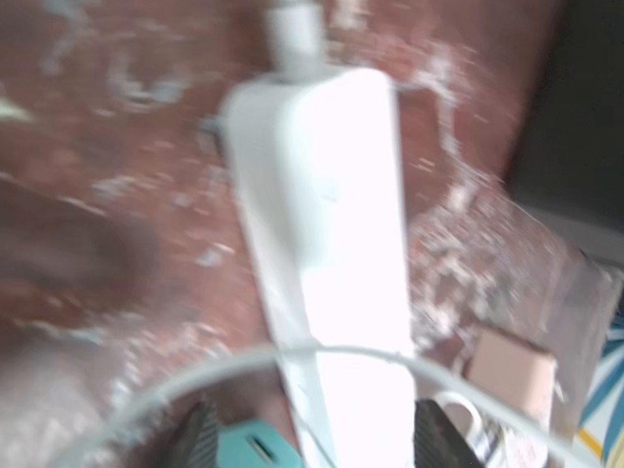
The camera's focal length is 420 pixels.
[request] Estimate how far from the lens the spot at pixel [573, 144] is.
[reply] Around 0.210 meters.
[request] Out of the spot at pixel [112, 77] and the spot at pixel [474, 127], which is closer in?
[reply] The spot at pixel [112, 77].
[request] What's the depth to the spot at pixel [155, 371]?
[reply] Around 0.120 meters.
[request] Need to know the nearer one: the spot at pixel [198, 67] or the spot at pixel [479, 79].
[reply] The spot at pixel [198, 67].
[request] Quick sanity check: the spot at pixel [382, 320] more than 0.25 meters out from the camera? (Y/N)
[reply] N.
